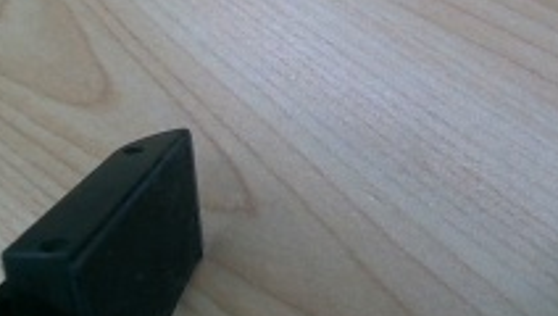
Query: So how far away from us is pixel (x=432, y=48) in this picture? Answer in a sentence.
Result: In this image, the depth of pixel (x=432, y=48) is roughly 12.0 centimeters.
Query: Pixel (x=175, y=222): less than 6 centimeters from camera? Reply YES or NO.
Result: NO
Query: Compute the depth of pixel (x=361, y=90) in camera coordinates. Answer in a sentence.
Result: The distance from the camera to pixel (x=361, y=90) comes out to 11.8 centimeters.
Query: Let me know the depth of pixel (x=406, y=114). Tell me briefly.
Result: Looking through the camera, pixel (x=406, y=114) is about 11.4 centimeters away.
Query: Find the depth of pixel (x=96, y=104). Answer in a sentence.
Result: The distance from the camera to pixel (x=96, y=104) comes out to 12.4 centimeters.
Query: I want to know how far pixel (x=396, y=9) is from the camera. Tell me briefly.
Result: From the lens, pixel (x=396, y=9) is about 12.5 centimeters away.
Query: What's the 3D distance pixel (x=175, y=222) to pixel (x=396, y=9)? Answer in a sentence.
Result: A straight line from pixel (x=175, y=222) to pixel (x=396, y=9) would be 7.2 centimeters long.
